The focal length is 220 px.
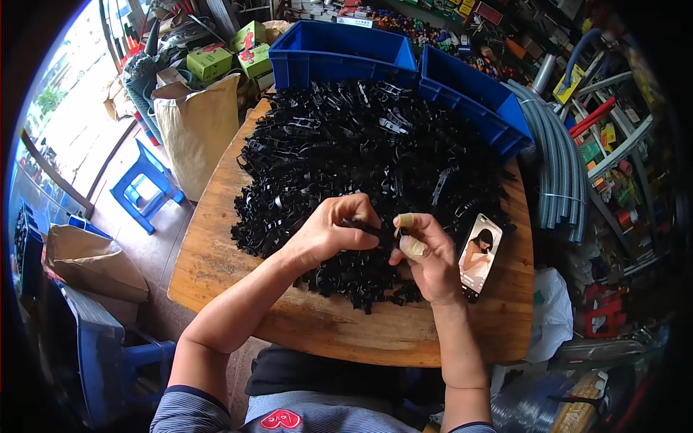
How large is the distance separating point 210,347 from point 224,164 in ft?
1.07

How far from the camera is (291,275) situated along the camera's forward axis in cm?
24.4

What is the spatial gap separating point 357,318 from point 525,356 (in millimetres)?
432

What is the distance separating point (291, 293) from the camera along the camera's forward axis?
0.31 metres

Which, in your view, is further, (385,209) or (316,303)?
(385,209)

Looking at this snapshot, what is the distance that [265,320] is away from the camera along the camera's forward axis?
28.9 cm

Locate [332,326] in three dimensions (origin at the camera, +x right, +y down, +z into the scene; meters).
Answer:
(-0.025, 0.151, 0.305)

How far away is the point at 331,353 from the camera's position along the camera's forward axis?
0.29m

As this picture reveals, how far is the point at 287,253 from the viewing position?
23.6cm

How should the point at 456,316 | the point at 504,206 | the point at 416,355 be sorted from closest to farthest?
the point at 456,316, the point at 416,355, the point at 504,206

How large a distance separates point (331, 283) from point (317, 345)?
0.321ft

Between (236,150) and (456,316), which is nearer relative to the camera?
(456,316)

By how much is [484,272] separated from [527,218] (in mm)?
266

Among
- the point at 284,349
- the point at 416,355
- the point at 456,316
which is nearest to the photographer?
the point at 456,316

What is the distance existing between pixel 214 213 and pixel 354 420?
0.39m

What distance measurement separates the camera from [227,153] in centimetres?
38.1

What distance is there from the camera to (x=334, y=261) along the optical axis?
32.1 cm

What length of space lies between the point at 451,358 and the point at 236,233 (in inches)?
15.30

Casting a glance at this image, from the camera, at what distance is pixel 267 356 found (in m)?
0.36

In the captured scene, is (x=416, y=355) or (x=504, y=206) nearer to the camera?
(x=416, y=355)

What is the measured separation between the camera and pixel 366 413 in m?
0.21

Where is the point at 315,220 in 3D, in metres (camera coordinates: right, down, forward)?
(-0.036, -0.005, 0.237)

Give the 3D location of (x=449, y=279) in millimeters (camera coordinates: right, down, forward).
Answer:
(113, 61, 225)
